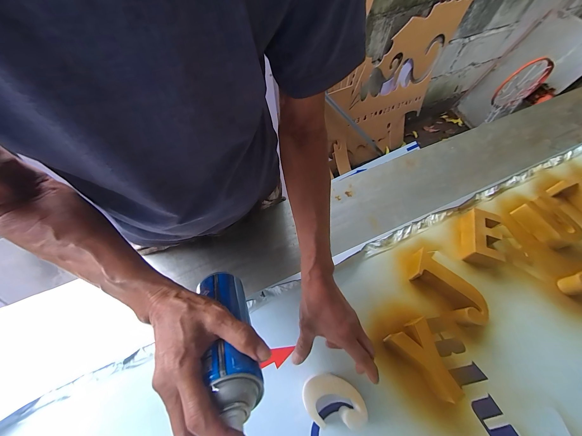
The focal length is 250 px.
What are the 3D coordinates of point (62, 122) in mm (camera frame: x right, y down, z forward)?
(-155, -65, 167)

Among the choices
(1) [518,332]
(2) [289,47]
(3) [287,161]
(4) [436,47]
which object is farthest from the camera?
(4) [436,47]

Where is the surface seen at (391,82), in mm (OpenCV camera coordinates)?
(580, -780, 1423)

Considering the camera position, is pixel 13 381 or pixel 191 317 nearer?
pixel 191 317

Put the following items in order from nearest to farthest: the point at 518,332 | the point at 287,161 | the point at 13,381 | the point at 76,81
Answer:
the point at 76,81
the point at 287,161
the point at 518,332
the point at 13,381

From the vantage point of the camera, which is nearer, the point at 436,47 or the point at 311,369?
the point at 311,369

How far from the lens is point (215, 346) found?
0.240m

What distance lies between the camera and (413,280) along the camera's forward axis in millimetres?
482

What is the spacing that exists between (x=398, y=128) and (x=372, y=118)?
0.886 ft

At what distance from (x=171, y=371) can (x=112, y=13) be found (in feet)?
0.839

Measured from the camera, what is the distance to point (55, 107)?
0.159m

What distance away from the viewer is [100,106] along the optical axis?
0.174 metres

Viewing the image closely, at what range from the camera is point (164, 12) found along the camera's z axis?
5.95 inches

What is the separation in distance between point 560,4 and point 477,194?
6.131 feet

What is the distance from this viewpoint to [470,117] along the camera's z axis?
2.036 meters

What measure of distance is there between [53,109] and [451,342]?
58.5 centimetres

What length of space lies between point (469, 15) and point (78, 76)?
1.823 metres

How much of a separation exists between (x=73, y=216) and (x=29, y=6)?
23.7 centimetres

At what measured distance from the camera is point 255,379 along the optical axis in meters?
0.231

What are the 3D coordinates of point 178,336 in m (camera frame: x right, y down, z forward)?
(-0.103, 0.109, 0.227)

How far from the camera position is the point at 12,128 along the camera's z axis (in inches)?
7.20

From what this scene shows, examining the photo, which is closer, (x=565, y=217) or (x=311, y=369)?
(x=311, y=369)

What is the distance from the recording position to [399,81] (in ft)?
4.727
